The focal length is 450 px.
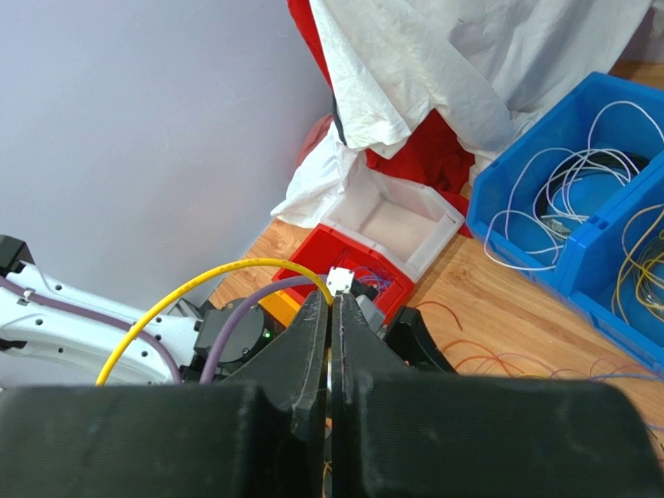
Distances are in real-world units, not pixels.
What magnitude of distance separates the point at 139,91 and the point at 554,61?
2.028 feet

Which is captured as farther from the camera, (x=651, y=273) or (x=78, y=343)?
(x=651, y=273)

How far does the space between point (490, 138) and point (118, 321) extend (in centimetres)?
47.6

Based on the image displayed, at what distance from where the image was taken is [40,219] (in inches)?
28.40

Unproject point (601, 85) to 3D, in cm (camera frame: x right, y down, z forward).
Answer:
(32.9, -20.0, 54.8)

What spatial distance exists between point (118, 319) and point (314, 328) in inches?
14.49

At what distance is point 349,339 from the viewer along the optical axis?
0.098 m

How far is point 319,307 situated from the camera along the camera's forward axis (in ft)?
0.399

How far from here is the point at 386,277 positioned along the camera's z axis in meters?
0.660

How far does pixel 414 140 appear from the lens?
2.039 feet

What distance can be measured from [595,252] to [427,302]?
0.761ft

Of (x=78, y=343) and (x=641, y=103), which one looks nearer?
(x=78, y=343)

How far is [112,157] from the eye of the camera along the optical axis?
0.745 metres

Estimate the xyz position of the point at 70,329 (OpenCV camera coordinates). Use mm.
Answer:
(-234, 72, 399)

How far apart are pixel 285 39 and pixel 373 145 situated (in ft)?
1.444

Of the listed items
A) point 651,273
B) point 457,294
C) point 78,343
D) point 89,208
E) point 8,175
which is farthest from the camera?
point 89,208

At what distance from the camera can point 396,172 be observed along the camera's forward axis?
2.174ft

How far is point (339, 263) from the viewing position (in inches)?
29.58

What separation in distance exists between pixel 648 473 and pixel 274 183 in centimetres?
93.7

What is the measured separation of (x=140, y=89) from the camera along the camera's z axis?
28.76 inches

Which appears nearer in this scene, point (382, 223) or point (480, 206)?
point (480, 206)

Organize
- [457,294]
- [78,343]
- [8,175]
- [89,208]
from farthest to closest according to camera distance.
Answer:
[89,208] → [8,175] → [457,294] → [78,343]

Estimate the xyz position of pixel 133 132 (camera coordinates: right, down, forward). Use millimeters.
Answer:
(-333, -195, 749)
